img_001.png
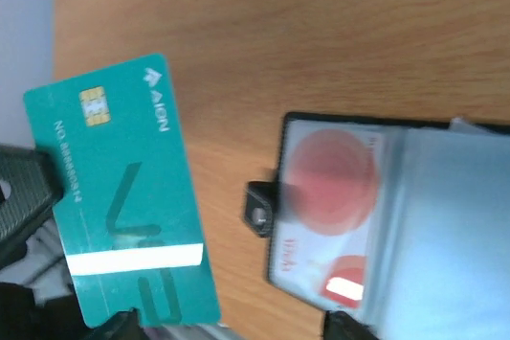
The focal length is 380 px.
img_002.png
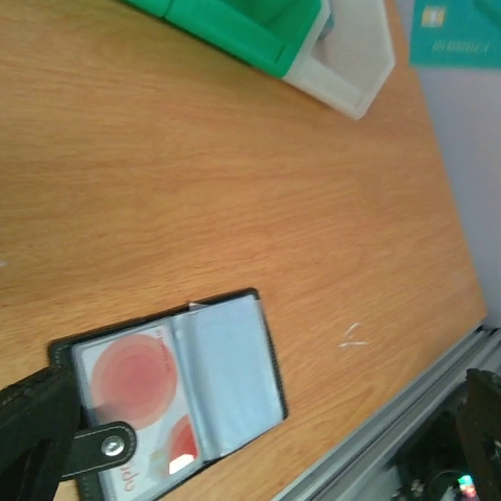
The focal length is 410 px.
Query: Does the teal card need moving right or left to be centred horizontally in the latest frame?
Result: Left.
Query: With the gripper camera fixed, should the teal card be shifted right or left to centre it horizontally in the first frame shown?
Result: Right.
